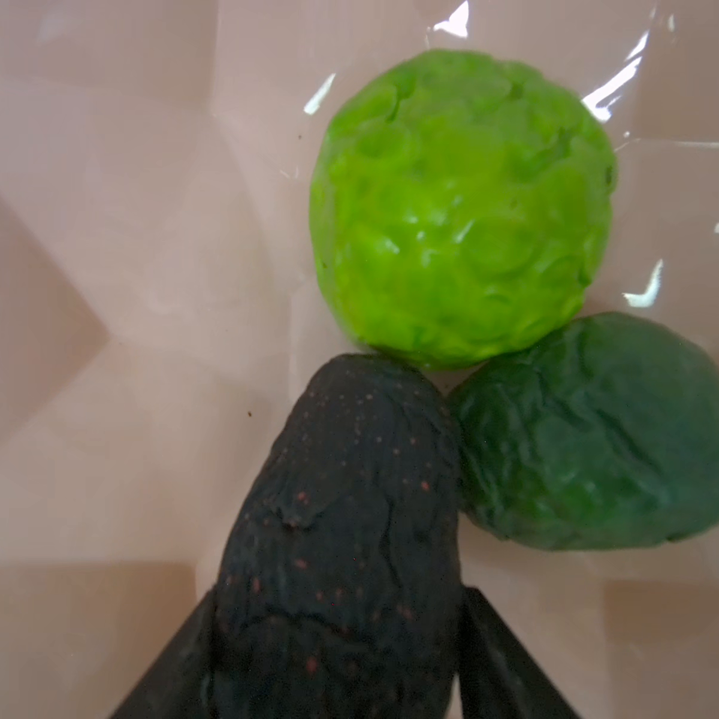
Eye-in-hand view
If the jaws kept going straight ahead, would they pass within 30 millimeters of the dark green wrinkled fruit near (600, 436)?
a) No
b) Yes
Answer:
a
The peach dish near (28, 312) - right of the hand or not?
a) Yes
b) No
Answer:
b
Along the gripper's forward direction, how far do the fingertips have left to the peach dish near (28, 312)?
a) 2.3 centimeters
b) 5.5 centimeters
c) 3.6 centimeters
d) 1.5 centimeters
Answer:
c
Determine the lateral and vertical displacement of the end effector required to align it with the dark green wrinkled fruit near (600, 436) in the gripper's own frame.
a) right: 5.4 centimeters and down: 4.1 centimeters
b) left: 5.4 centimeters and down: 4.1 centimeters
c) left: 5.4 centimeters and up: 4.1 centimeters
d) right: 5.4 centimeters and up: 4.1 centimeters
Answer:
d
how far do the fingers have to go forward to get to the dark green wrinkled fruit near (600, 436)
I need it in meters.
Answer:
0.007 meters.
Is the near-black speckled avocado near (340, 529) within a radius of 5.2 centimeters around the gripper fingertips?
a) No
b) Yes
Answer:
b
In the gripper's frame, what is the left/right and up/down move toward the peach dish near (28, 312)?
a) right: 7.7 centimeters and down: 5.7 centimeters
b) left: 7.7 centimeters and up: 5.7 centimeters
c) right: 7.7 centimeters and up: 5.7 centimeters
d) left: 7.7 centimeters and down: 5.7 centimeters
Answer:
b
